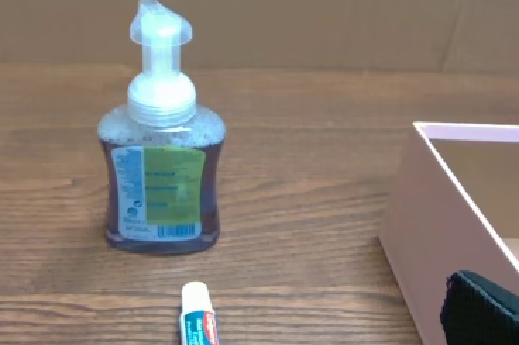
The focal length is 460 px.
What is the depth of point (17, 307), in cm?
28.2
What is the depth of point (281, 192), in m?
0.40
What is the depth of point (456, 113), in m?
0.55
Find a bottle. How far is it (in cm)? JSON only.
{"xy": [162, 131], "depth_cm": 27.7}
